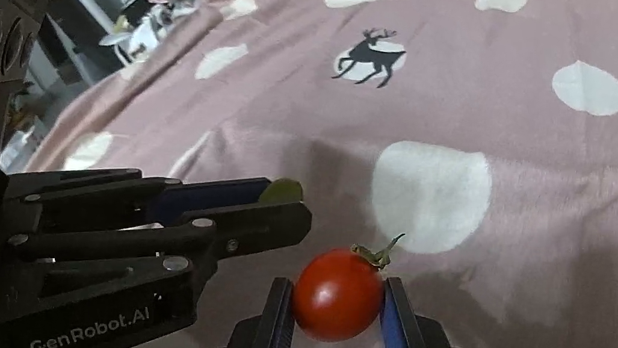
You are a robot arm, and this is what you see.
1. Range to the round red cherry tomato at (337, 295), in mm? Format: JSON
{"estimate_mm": 103}
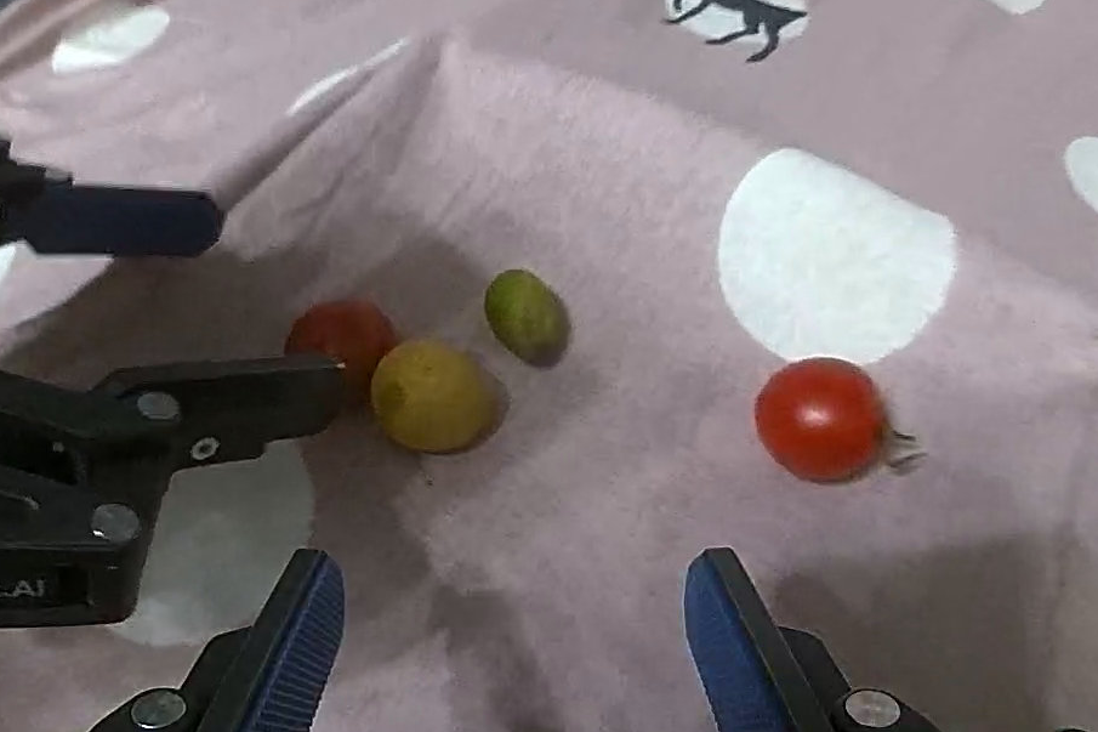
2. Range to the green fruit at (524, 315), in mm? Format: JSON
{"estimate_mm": 195}
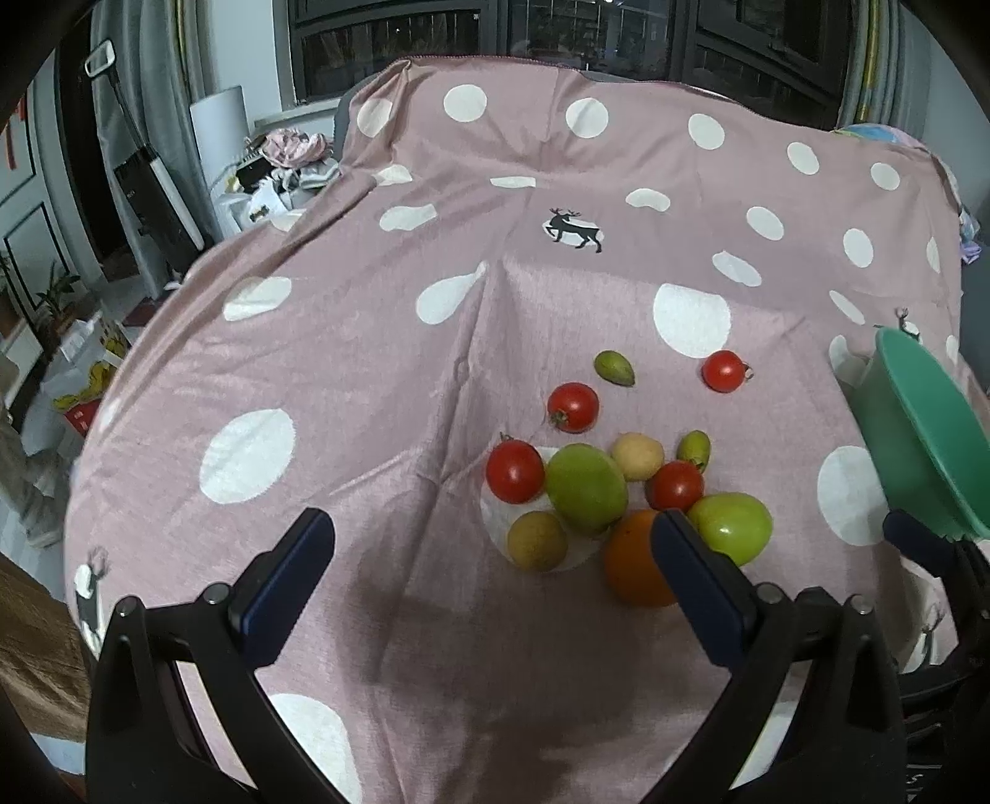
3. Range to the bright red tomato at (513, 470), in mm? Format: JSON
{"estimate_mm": 168}
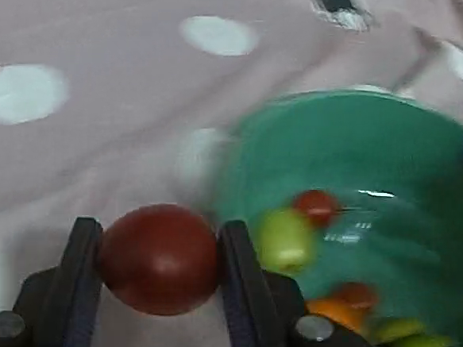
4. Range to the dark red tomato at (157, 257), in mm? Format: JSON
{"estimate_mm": 104}
